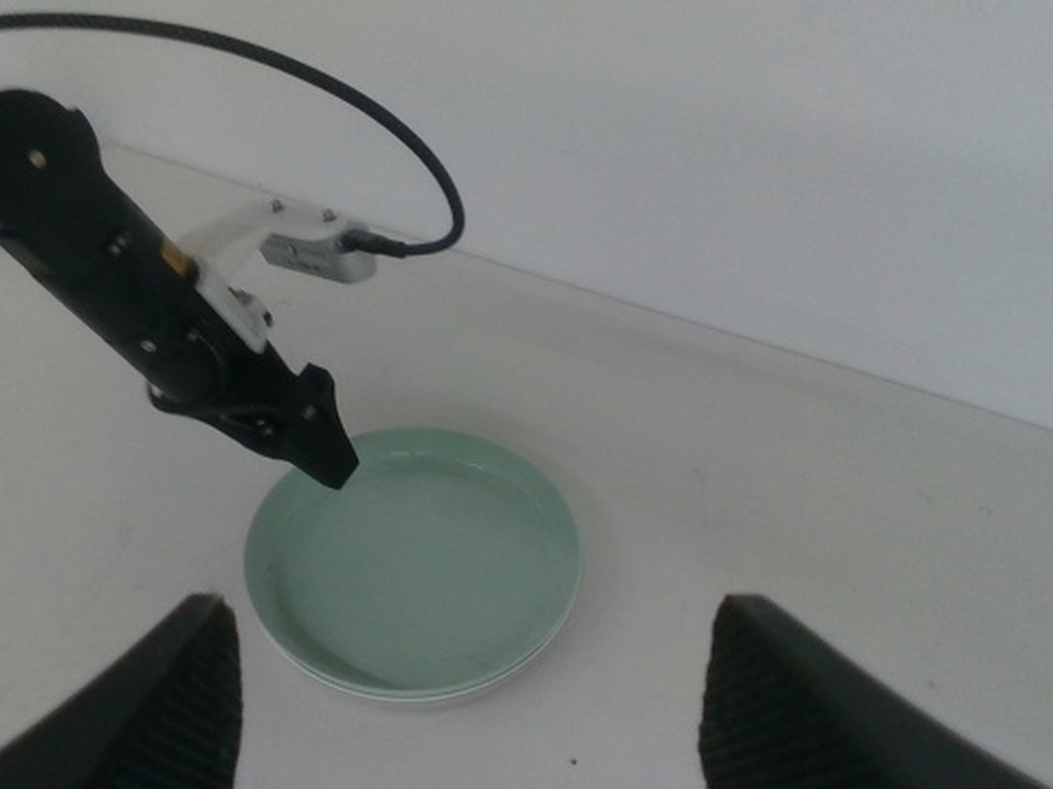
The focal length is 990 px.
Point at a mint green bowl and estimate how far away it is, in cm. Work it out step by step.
Position in the image: (414, 570)
Edge pixels: (275, 638), (557, 493)
Span in pixels = √((557 − 275)² + (638 − 493)²) = 317 px
Physical span ≈ 17.9 cm
Distance from the camera = focal length × physical span ÷ span in pixels = 990 × 17.9 ÷ 317 = 55.9 cm
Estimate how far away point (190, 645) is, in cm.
9.9
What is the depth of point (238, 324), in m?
0.473
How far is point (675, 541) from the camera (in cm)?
56.1
